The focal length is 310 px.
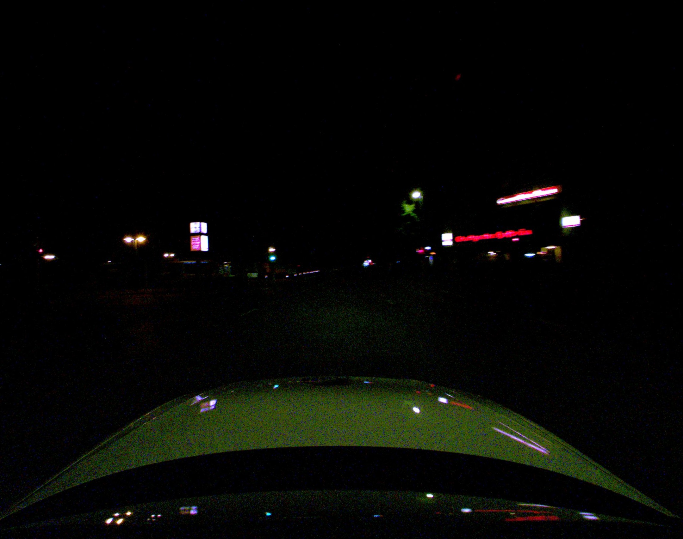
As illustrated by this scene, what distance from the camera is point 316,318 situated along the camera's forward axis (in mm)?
8843

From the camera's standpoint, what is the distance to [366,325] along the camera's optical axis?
778 cm

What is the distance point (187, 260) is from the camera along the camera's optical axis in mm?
45090

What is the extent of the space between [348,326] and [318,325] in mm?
792

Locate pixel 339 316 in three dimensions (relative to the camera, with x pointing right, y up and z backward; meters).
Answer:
(-0.05, -1.37, -9.12)

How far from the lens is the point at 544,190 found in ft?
86.2

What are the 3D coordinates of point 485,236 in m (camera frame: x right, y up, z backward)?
(13.96, 3.16, -30.67)

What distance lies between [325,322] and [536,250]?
2817cm

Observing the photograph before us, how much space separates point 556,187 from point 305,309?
2494 cm

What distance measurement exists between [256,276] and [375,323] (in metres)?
35.7

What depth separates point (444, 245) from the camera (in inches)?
1590

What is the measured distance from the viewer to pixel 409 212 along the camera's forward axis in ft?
103

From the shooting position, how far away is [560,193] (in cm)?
2552

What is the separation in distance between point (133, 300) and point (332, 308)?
11371 mm

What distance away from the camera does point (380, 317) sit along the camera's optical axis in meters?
8.96

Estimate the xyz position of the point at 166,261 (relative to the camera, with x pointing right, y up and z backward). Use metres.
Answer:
(-25.95, 1.13, -44.00)

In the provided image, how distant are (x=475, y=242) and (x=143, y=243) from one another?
29862 millimetres

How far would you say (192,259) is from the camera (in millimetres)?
45210
